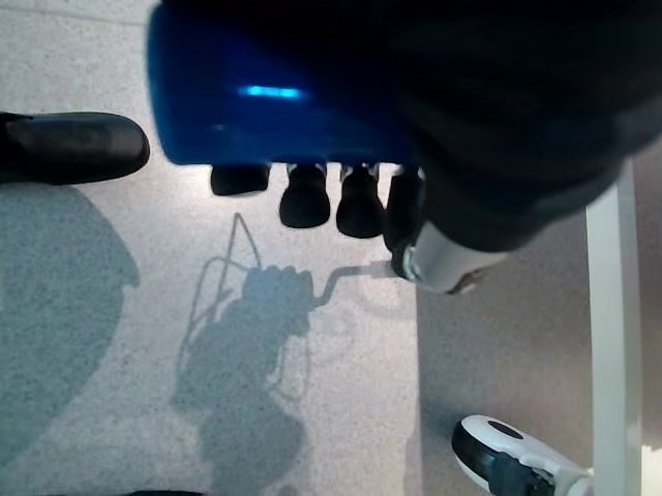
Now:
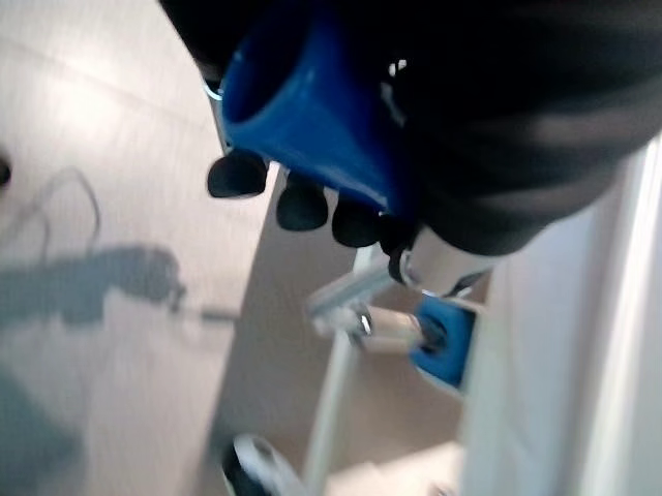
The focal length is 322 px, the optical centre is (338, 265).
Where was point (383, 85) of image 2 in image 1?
moved
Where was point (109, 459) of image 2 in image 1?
[306, 404]
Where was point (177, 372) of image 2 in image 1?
[351, 301]
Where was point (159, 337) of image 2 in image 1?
[324, 261]
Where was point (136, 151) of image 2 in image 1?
hidden
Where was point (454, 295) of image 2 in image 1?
on the gripper
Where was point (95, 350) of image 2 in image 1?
[266, 282]
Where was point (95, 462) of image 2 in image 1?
[294, 408]
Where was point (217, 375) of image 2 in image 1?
[393, 302]
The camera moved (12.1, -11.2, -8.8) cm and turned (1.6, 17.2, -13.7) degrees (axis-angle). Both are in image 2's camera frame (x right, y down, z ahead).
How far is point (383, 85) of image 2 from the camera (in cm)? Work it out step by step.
Match in image 1: it moved, so can't triangulate
Depth ≈ 6.2 cm
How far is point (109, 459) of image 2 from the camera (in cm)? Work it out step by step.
Match in image 1: (306, 404)
Lens distortion: small
Without the rotation = (306, 404) rotated by (-1.6, -17.2, 13.7) degrees = (164, 404)
Disparity in x = 164 − 109 = 55 px
Pixels from centre = 164 − 338 = -174 px
Depth = (focal length × move right − pixels from centre × move ahead) ÷ disparity = (322 × 12.1 − (-174) × (-8.8)) ÷ 55 = (3896.2 − 1531.2) ÷ 55 = 2365 ÷ 55 = 43.0 cm
